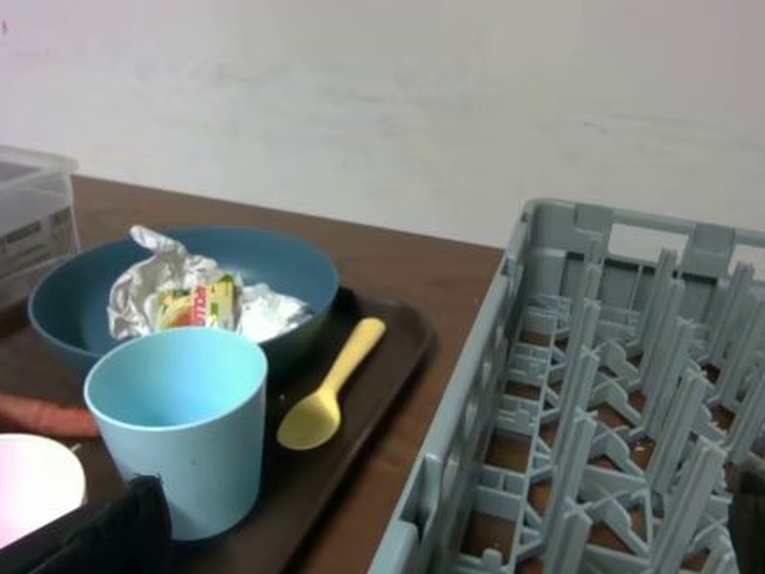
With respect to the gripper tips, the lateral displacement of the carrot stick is 10 inches left.
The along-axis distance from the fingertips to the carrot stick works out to 7 inches.
